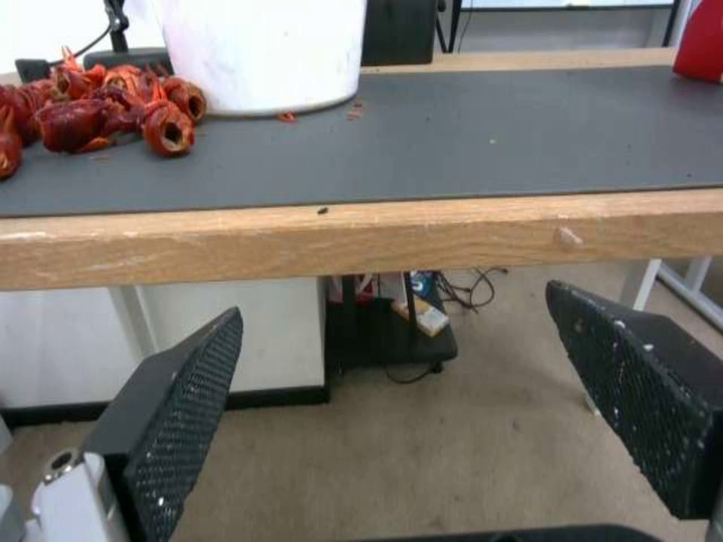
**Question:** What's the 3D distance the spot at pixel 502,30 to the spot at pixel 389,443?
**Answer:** approximately 233.6 cm

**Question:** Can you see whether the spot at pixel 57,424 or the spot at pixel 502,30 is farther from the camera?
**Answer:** the spot at pixel 502,30

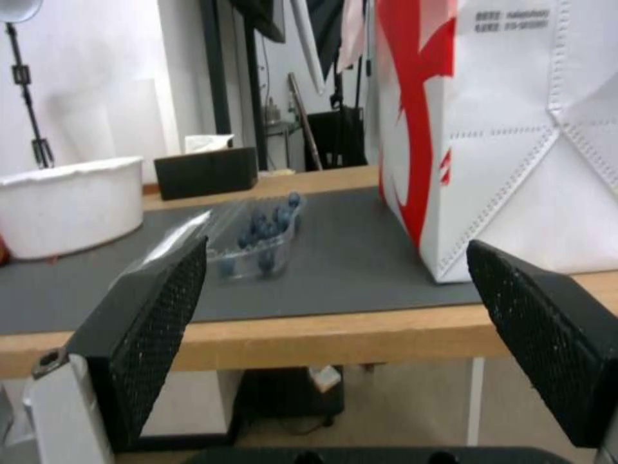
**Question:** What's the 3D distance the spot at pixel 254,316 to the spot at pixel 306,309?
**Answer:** approximately 4.3 cm

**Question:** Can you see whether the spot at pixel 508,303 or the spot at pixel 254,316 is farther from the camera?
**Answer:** the spot at pixel 254,316

